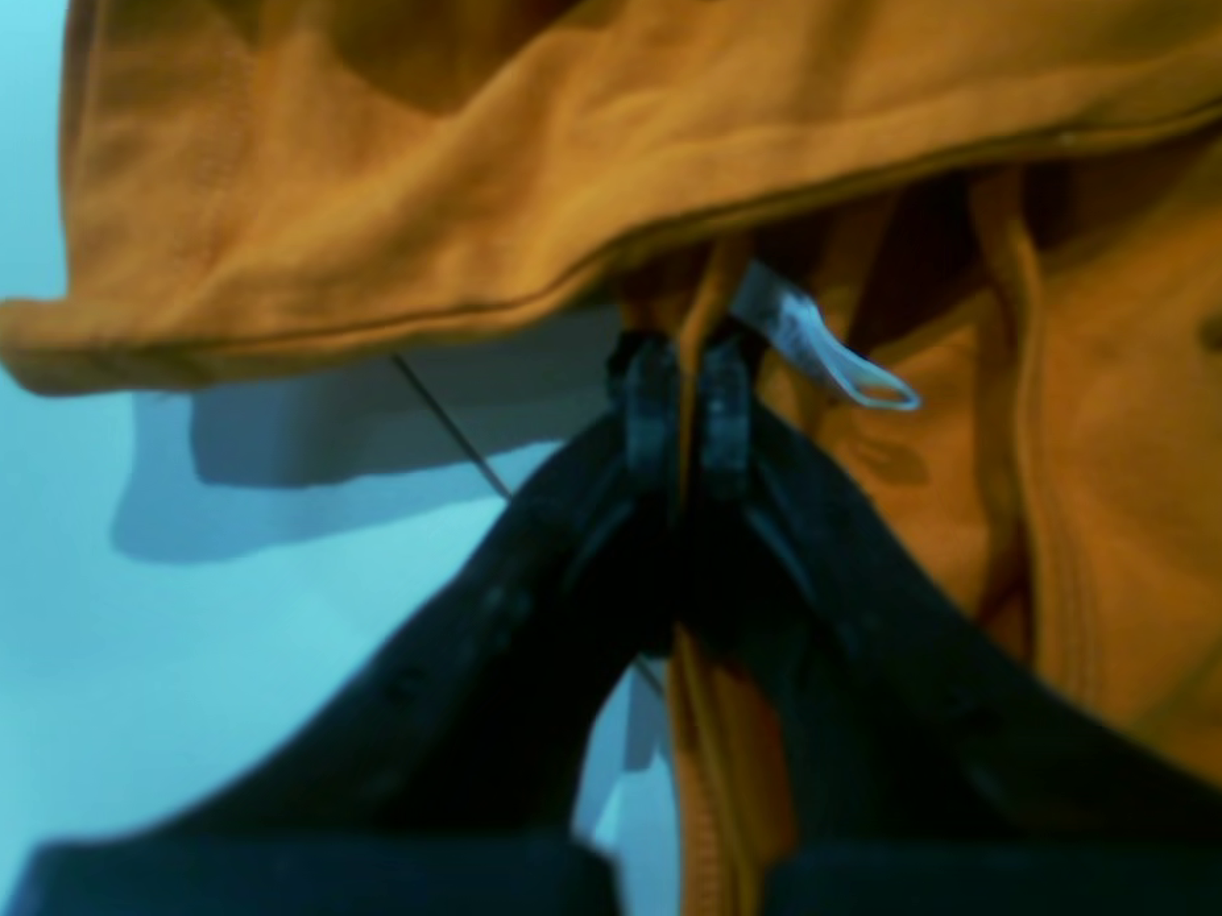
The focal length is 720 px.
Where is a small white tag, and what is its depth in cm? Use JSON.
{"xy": [817, 342], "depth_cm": 11.6}
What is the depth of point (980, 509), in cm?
12.0
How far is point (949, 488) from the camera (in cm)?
12.1
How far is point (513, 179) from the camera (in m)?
0.112
